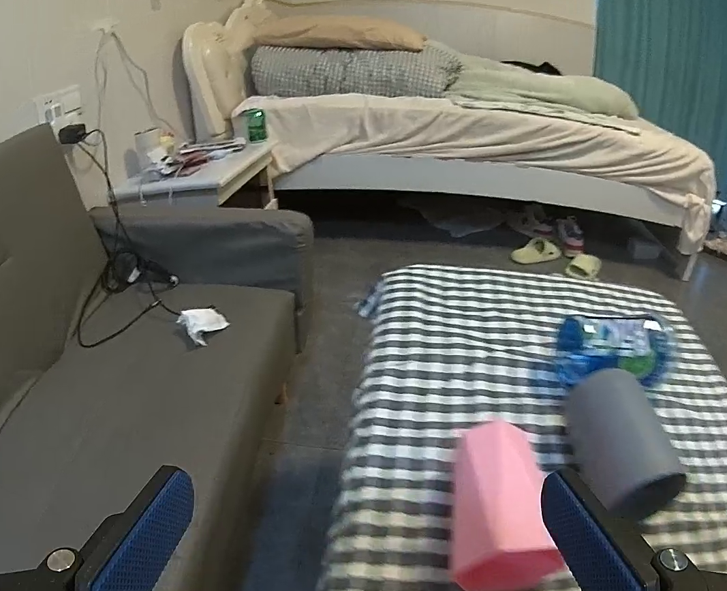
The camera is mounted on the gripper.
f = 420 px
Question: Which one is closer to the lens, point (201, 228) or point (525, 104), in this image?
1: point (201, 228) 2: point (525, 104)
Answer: 1

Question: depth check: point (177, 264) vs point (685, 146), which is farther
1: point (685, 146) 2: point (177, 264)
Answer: 1

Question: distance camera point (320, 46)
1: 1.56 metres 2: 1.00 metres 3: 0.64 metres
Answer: 1

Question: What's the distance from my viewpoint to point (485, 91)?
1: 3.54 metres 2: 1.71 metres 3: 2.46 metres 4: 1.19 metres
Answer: 2

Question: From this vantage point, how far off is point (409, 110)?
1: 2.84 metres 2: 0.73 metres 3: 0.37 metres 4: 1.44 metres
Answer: 4

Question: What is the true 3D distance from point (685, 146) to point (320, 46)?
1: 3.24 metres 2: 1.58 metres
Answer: 2

